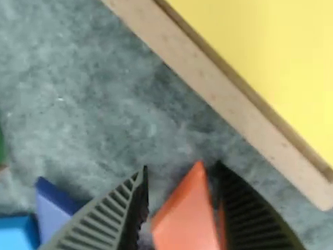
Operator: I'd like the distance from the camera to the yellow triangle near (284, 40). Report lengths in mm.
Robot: 82
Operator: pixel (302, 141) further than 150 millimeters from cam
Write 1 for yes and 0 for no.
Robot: 0
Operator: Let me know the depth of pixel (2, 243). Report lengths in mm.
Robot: 119
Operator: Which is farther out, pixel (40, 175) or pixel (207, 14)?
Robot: pixel (40, 175)
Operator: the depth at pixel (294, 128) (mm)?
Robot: 94
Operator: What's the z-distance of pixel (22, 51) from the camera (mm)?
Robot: 96
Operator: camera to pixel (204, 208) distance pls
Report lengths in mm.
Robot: 107
